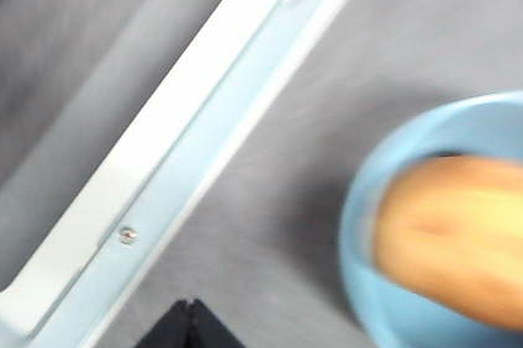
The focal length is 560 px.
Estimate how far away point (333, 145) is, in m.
0.275
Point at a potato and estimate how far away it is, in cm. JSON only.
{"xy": [473, 230], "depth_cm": 21.0}
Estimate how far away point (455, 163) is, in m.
0.222
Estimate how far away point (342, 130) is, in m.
0.276
